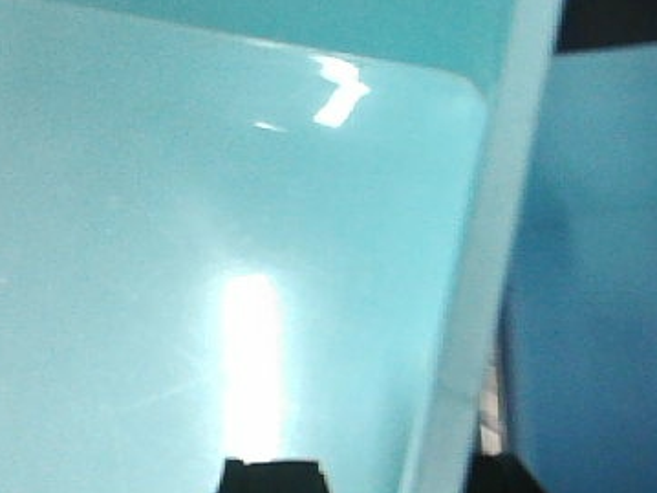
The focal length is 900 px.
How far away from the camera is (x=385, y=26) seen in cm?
21.1

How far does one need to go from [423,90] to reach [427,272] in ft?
0.147

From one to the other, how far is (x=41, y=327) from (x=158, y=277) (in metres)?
0.027

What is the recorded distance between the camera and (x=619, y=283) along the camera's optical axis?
434 millimetres

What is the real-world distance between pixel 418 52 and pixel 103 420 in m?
0.111

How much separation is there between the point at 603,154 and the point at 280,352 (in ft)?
0.835

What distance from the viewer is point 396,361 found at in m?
0.206

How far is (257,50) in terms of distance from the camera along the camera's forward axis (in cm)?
21.7

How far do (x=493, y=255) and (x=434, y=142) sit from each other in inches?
4.35

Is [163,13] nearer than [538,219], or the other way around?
[163,13]

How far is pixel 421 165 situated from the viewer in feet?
0.709

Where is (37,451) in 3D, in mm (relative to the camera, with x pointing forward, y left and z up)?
(194, 61, -43)

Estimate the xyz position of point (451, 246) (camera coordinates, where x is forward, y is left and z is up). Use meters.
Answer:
(0.214, -0.029, 0.000)

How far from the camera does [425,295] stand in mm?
211

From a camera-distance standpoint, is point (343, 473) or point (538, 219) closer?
point (343, 473)

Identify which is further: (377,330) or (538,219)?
(538,219)

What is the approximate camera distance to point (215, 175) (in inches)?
8.20

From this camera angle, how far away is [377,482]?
0.649ft

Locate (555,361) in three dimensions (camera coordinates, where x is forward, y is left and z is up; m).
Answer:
(0.416, -0.105, -0.054)

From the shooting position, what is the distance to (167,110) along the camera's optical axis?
0.210m

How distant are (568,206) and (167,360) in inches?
11.64
